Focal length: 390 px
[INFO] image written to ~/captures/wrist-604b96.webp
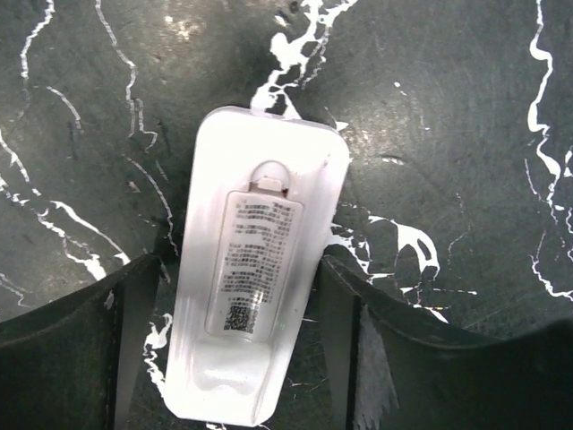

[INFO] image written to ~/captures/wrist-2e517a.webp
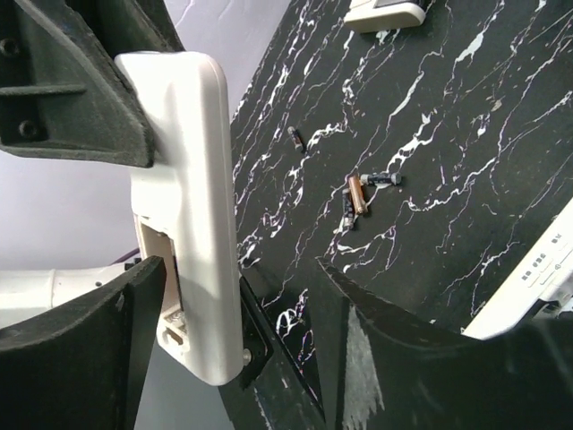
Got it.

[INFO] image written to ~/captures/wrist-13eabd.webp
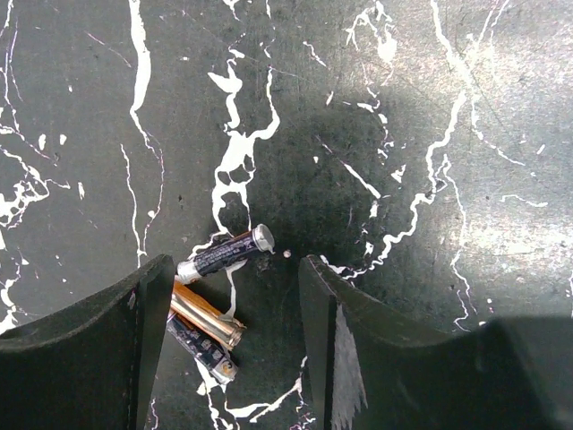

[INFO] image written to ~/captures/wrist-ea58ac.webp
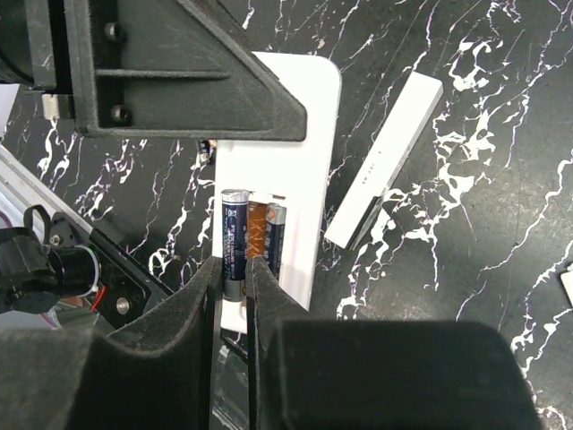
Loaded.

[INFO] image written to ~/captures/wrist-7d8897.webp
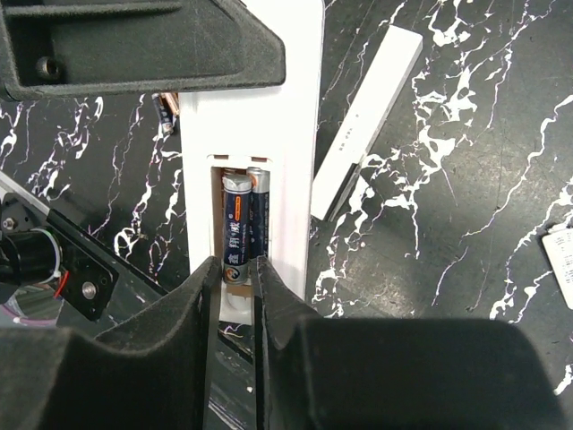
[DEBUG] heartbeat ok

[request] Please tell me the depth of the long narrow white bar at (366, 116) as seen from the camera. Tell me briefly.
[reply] Its depth is about 297mm.
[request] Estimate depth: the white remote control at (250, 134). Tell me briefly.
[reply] Depth: 130mm.
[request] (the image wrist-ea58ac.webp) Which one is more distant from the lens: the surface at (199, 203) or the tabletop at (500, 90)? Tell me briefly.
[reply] Farther: the surface at (199, 203)
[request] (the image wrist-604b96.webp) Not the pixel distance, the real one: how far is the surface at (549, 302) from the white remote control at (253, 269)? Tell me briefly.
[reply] My estimate is 134mm.
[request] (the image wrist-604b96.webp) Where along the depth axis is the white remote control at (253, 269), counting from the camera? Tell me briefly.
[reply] 130mm.
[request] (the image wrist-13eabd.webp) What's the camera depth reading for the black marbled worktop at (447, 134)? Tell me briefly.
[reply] Looks like 134mm.
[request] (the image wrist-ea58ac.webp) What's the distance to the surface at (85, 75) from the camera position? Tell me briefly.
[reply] The surface at (85, 75) sits about 135mm away.
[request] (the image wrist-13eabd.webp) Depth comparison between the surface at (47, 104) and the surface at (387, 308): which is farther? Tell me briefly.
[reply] The farther one is the surface at (47, 104).
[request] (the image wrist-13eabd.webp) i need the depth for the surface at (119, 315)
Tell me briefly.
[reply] The depth is 87mm.
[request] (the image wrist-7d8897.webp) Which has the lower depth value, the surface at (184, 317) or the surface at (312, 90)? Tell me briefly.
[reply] The surface at (184, 317), I think.
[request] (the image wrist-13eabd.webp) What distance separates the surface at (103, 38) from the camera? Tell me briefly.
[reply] 151mm.
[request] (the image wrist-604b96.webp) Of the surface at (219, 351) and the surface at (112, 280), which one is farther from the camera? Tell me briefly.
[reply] Looks like the surface at (219, 351).
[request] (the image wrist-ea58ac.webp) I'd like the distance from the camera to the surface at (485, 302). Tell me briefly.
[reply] It's roughly 316mm from the lens.
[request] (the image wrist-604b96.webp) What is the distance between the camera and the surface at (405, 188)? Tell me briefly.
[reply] Maybe 148mm.
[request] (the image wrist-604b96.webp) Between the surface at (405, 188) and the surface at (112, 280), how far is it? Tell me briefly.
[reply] I'd say 106mm.
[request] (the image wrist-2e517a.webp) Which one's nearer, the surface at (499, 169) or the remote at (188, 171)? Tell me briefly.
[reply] The remote at (188, 171) sits closer.
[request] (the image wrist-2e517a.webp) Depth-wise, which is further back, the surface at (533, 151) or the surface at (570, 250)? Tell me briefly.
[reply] The surface at (533, 151), it's more distant.
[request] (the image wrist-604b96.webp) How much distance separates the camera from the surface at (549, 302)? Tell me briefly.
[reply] Somewhere near 176mm.
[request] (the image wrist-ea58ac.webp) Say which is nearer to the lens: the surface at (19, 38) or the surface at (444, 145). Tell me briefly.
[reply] The closer one is the surface at (19, 38).
